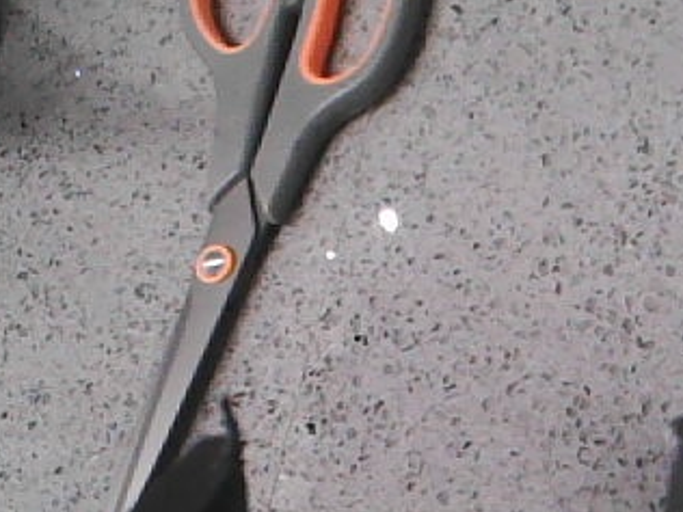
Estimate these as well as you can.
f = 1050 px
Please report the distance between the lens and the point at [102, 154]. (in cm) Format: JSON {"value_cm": 32.2}
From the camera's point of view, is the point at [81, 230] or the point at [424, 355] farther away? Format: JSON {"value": "point at [81, 230]"}
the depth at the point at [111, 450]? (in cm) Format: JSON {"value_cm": 28.4}
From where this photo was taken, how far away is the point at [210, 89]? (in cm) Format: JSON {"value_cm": 31.4}
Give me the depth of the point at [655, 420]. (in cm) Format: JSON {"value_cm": 22.5}
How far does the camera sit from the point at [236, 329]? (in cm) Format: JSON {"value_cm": 28.0}
